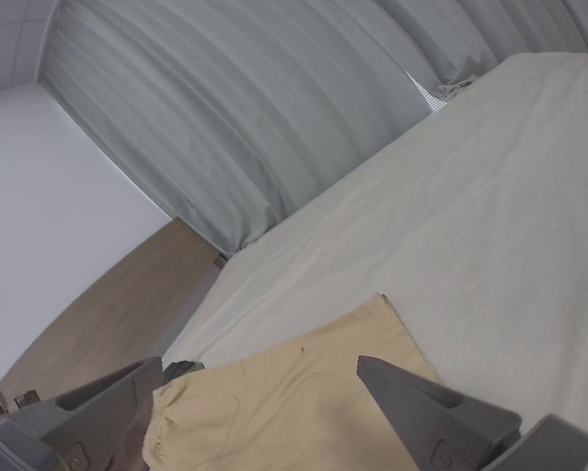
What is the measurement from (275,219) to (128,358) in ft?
3.382

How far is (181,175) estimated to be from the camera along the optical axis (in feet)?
3.803

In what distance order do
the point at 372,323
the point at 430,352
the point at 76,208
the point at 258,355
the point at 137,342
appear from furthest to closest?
the point at 76,208
the point at 137,342
the point at 258,355
the point at 372,323
the point at 430,352

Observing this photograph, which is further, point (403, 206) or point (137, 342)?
point (137, 342)

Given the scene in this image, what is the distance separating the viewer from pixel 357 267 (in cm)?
38.0

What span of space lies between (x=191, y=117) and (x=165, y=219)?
27.99 inches

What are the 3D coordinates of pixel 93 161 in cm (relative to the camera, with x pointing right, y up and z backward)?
(-137.0, 56.7, -102.9)

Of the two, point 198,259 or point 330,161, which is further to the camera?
point 198,259

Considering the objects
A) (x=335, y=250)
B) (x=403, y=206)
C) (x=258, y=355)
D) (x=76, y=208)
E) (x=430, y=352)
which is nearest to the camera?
(x=430, y=352)

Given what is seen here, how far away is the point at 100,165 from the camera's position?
106.6 cm

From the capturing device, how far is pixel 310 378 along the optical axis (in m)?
0.237

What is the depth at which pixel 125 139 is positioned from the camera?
104.3 cm

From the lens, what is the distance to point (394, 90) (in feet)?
2.538

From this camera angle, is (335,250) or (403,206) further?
(335,250)

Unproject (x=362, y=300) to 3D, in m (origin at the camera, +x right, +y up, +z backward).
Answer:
(0.104, -0.096, -0.307)

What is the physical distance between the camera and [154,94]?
90.5cm

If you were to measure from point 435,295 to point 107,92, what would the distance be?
1793 millimetres

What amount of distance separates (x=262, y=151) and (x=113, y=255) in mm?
996

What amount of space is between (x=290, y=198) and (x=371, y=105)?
0.596m

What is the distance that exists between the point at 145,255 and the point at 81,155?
95.0 cm

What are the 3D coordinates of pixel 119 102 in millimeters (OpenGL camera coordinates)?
(-1036, 871, -917)

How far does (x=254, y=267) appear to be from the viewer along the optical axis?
836 mm

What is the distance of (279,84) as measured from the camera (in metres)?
0.836
